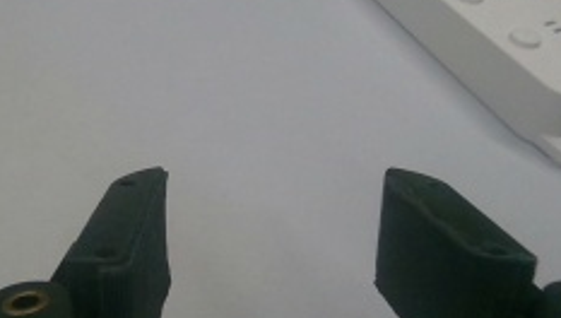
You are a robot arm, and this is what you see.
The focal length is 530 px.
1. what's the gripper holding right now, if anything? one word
Nothing
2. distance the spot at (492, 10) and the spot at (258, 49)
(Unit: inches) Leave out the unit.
4.8
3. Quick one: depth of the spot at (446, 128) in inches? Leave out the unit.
10.5
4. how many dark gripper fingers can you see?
Two fingers
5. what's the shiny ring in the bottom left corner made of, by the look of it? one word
Metal
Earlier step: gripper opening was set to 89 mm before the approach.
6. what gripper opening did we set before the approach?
The gripper opening was set to 89 mm.
